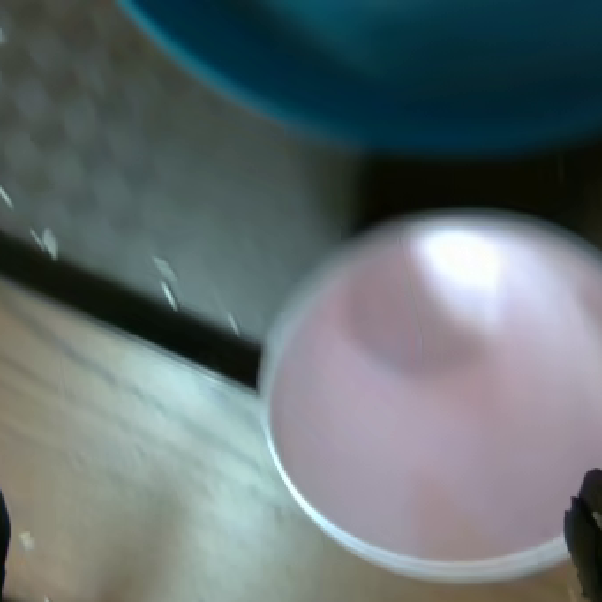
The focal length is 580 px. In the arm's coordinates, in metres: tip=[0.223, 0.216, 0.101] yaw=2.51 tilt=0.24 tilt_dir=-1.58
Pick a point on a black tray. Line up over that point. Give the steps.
Black tray: at (196, 205)
Spot straight below the gripper: (298, 448)
Gap right in the image ≈ -0.045 m
Gap up in the image ≈ 0.046 m
Image right, in the arm's axes = (cos(yaw), sin(yaw)) = (cos(2.51), sin(2.51)) = (-0.807, 0.590)
Image up, in the arm's axes = (-sin(yaw), cos(yaw)) = (-0.590, -0.807)
Move = gap right × image right + gap up × image up = -0.045 × (-0.807, 0.590) + 0.046 × (-0.590, -0.807) = (0.009, -0.064) m
New position = tip + move = (0.223, 0.216) + (0.009, -0.064) = (0.232, 0.152) m
Length of the move = √(0.009² + (-0.064)²) = 0.065 m
Lined up already (within 0.02 m)? 0.065 ≥ 0.02, so no
